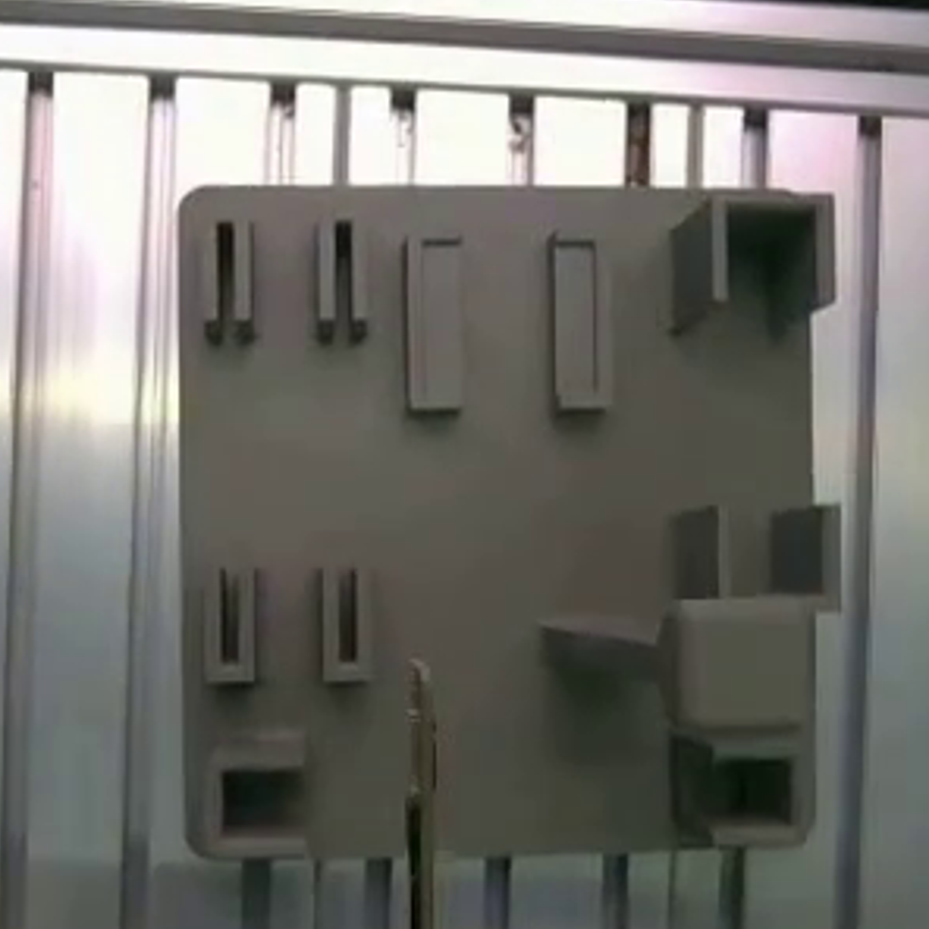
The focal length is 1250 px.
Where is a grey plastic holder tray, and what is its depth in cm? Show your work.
Pixel: (497, 447)
Opposite edges: (510, 189), (510, 852)
Size in pixels = 852 - 189 = 663 px
Real size ~ 21.6 cm
Distance = focal length * real size / size in pixels = 1250 * 21.6 / 663 = 40.7 cm
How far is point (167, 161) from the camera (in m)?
0.411
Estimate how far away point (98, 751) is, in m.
0.406
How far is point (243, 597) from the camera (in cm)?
38.2
